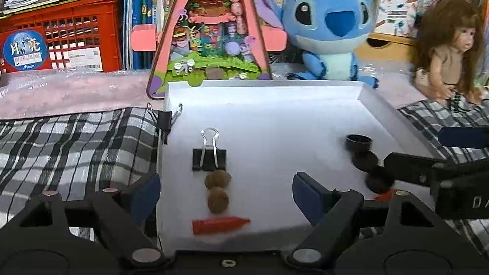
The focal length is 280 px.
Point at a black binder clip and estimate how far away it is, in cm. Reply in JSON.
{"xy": [208, 159], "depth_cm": 26.1}
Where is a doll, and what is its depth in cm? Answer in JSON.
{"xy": [446, 50], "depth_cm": 42.8}
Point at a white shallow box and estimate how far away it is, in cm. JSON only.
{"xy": [280, 129], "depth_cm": 32.4}
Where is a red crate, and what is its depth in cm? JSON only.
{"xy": [80, 33], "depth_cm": 39.6}
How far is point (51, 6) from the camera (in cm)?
34.4
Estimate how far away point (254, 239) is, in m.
0.18
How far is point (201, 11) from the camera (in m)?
0.35
